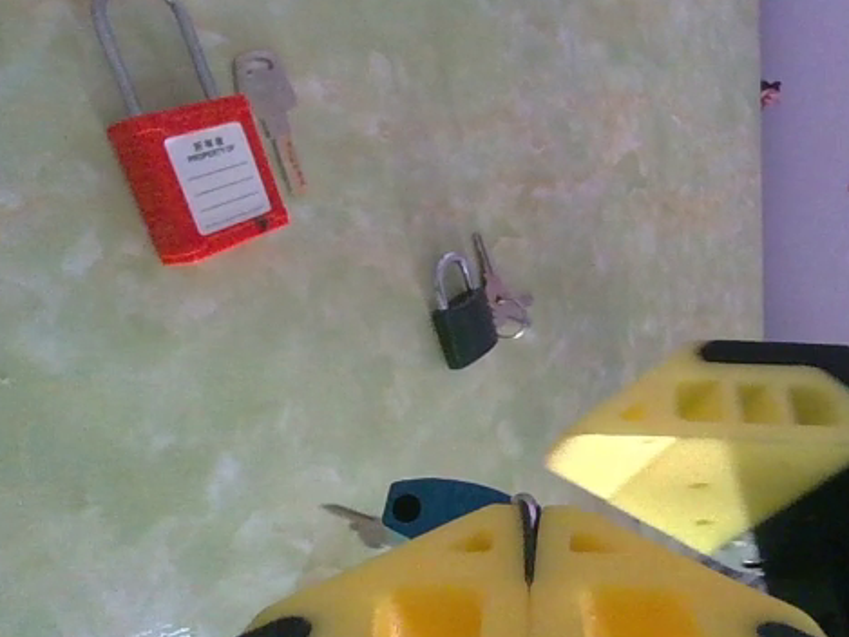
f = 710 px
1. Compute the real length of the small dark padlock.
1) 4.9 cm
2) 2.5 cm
1
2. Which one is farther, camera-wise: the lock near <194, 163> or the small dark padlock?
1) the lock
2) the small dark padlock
2
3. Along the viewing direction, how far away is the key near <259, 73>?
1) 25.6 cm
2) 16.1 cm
1
